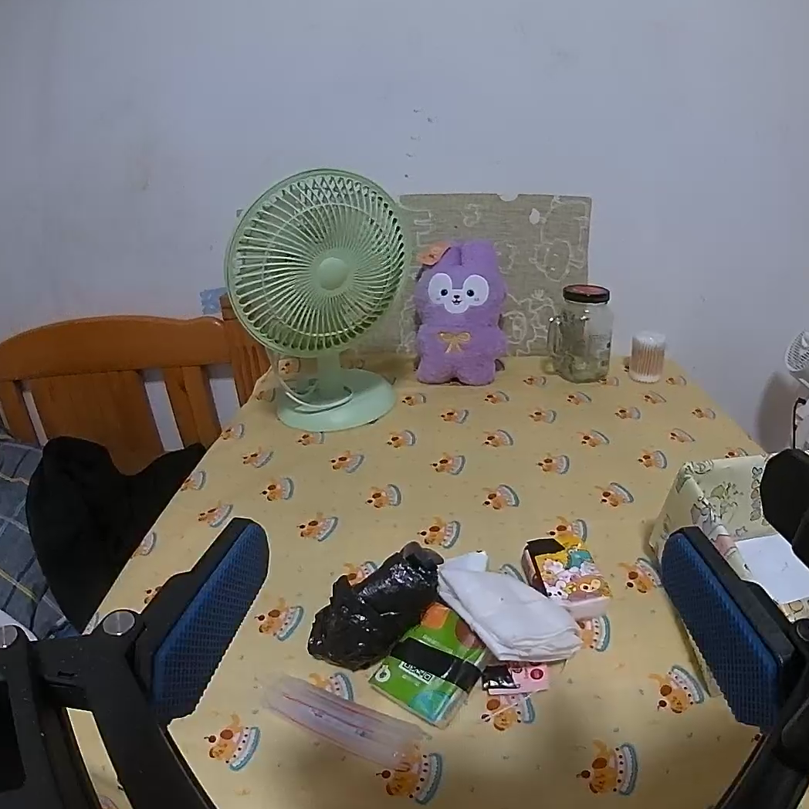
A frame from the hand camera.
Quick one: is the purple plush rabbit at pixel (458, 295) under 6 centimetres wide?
No.
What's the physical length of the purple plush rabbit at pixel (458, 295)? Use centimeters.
22.0
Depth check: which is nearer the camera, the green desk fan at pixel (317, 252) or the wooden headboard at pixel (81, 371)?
green desk fan
